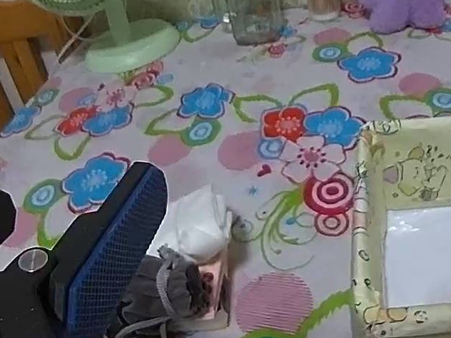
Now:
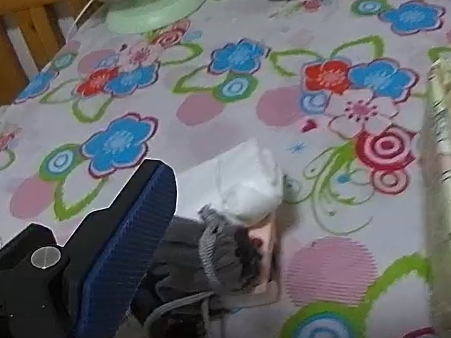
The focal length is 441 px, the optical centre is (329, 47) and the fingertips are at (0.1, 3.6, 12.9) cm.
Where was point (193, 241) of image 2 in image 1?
[152, 275]
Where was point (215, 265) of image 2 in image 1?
[169, 296]
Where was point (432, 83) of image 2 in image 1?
[360, 143]
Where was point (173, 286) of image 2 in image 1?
[136, 311]
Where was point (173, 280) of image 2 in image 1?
[135, 306]
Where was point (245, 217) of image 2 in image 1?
[196, 255]
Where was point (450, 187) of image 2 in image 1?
[359, 240]
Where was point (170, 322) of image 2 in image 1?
out of view
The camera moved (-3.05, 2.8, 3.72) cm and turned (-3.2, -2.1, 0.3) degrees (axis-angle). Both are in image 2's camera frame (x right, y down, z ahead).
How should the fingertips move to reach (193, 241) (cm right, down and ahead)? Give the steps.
Match in image 1: (152, 275)
Lens distortion: too large to triangulate
Depth by eye ≈ 20.6 cm
Right of the camera ≈ -7.1 cm
Down from the camera ≈ 10.1 cm
Offset = (right, down, depth) - fingertips = (-7.1, 10.1, 20.6) - (0.1, 3.6, 12.9) = (-7.2, 6.5, 7.7) cm
Would the fingertips close on that exact spot? no
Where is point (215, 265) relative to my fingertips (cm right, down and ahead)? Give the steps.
Match in image 1: (169, 296)
Lens distortion: too large to triangulate
Depth by eye ≈ 19.8 cm
Right of the camera ≈ -5.8 cm
Down from the camera ≈ 11.0 cm
Offset = (right, down, depth) - fingertips = (-5.8, 11.0, 19.8) - (0.1, 3.6, 12.9) = (-5.9, 7.4, 6.9) cm
Would the fingertips close on that exact spot? no
